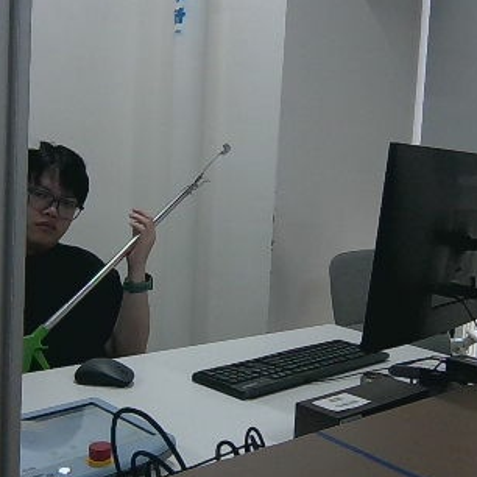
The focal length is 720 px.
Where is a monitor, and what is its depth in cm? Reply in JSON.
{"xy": [440, 259], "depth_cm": 122.5}
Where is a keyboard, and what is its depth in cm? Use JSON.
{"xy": [270, 373], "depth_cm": 135.3}
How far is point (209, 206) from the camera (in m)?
2.723
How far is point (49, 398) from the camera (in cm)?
120.1
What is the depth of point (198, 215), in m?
2.762
